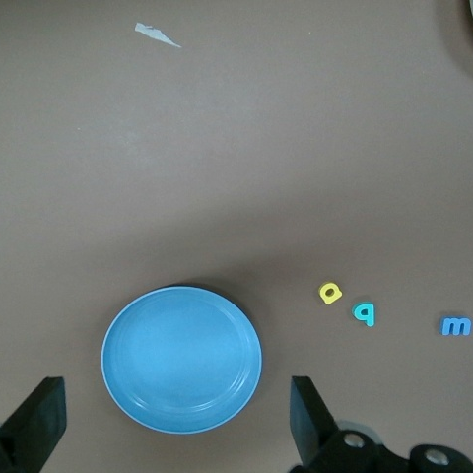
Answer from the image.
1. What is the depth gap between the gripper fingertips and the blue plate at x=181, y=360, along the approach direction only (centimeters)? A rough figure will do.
32
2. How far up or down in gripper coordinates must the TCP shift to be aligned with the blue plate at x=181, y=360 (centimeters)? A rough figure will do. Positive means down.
12
